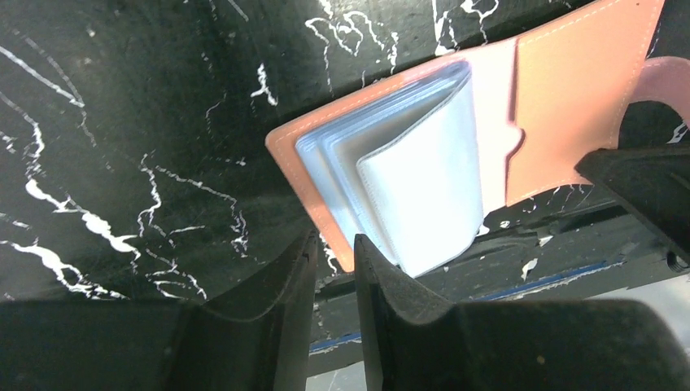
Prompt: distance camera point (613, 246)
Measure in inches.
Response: It's roughly 10.8 inches from the lens.

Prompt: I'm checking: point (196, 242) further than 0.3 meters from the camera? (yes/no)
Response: No.

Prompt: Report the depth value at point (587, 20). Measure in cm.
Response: Approximately 12.6 centimeters.

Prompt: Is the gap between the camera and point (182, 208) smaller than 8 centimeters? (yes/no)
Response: No.

